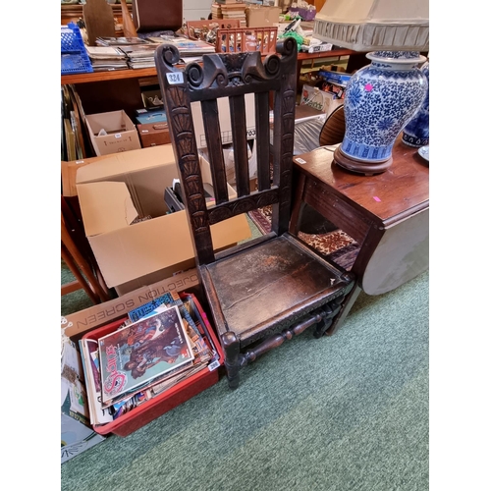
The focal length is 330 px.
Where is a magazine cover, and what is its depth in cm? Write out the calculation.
Pixel: (142, 353)
Edges: (101, 381), (183, 325)
Size in pixels = sqrt((183 - 101)^2 + (381 - 325)^2) = 99 px
Real size ≈ 31.6 cm
Depth = focal length * real size / size in pixels = 330 * 31.6 / 99 = 105.3 cm
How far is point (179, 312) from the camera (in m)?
1.132
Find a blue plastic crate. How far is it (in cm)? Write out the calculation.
Pixel: (74, 51)
Edges: (68, 25), (78, 73)
Size in pixels = sqrt((78 - 68)^2 + (73 - 25)^2) = 49 px
Real size ≈ 20.7 cm
Depth = focal length * real size / size in pixels = 330 * 20.7 / 49 = 139.4 cm
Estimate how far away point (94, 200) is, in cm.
121.2
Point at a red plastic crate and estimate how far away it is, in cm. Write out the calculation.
Pixel: (166, 396)
Edges: (100, 434), (215, 335)
Size in pixels = sqrt((215 - 100)^2 + (434 - 335)^2) = 152 px
Real size ≈ 49.0 cm
Depth = focal length * real size / size in pixels = 330 * 49.0 / 152 = 106.4 cm
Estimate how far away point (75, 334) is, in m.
1.113
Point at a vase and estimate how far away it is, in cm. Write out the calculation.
Pixel: (379, 109)
Edges: (354, 171), (405, 51)
Size in pixels = sqrt((405 - 354)^2 + (171 - 51)^2) = 130 px
Real size ≈ 35.4 cm
Depth = focal length * real size / size in pixels = 330 * 35.4 / 130 = 89.9 cm
